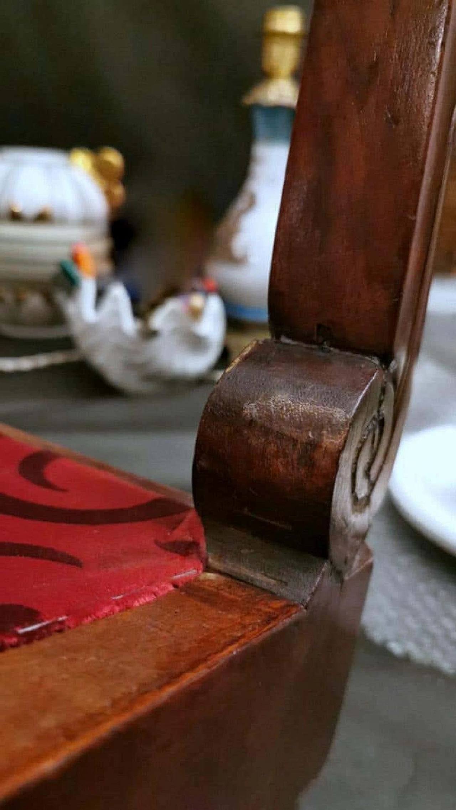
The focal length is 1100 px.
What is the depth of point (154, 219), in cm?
107.5
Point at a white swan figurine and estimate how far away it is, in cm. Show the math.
Pixel: (138, 339)
Opposite edges: (60, 304), (219, 354)
Size in pixels = √((219 - 60)² + (354 - 304)²) = 167 px
Physical size ≈ 13.0 cm
Distance = focal length · physical size / size in pixels = 1100 · 13.0 / 167 = 85.6 cm
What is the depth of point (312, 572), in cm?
49.5
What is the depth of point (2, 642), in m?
0.45
